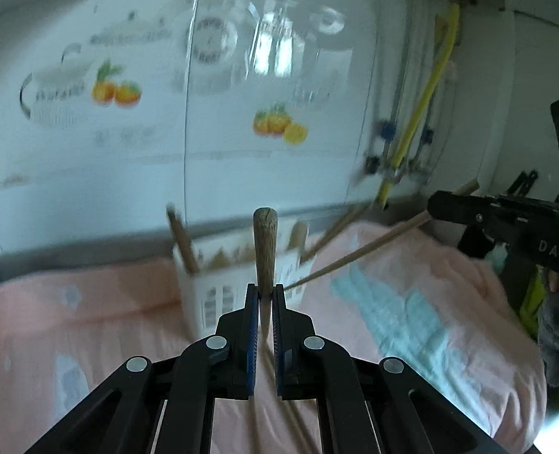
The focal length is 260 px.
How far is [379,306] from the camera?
17.64 inches

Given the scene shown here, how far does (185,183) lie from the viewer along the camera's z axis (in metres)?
0.35

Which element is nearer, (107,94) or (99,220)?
(107,94)

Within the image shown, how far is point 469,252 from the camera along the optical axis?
0.55 m

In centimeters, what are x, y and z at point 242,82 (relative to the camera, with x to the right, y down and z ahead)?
(-4.9, -19.9, 31.2)

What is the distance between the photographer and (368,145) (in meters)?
0.49

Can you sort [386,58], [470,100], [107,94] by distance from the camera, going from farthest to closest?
[470,100], [386,58], [107,94]

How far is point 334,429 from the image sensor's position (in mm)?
46

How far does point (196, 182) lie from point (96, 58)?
0.751 feet

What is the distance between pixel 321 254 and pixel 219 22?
0.45 meters

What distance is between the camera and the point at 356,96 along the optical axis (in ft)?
1.36

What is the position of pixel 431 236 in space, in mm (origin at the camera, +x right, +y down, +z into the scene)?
(442, 26, 654)

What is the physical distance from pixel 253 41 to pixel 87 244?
1.224ft

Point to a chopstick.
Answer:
(264, 245)

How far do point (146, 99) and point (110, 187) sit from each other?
5.03 inches

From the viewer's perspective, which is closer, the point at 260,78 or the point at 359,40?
the point at 260,78

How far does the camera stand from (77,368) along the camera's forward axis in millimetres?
232

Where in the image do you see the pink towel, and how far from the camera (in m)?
(96, 312), 0.308 m

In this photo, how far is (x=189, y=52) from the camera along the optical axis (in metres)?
0.25
